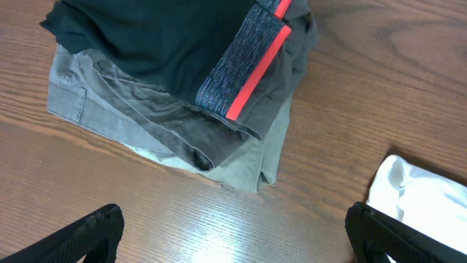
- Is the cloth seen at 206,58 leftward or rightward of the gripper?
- Left, that's it.
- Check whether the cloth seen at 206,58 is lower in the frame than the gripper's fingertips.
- No.
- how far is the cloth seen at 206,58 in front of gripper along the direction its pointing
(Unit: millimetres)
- 170 mm forward.
